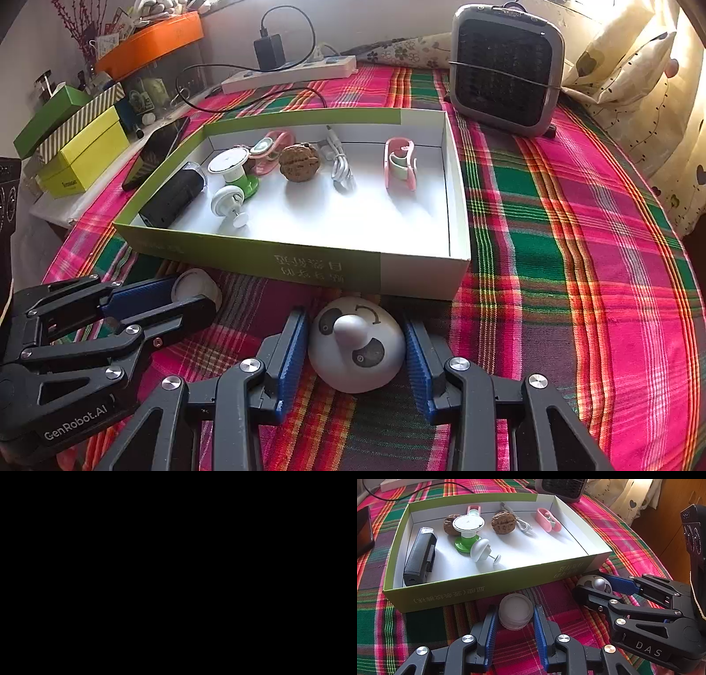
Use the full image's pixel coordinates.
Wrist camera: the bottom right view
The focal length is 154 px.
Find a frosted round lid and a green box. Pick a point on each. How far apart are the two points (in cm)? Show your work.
Frosted round lid: pixel (516, 612), depth ≈ 11.4 cm
Green box: pixel (490, 585), depth ≈ 12.1 cm
Difference in the image plane ≈ 2.8 cm
Depth difference = 12.1 - 11.4 = 0.7 cm
Distance = √(difference in the image plane² + depth difference²) = √(2.8² + 0.7²) = 2.9 cm
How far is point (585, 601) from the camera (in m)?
0.14
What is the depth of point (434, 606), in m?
0.12
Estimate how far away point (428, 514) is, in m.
0.18
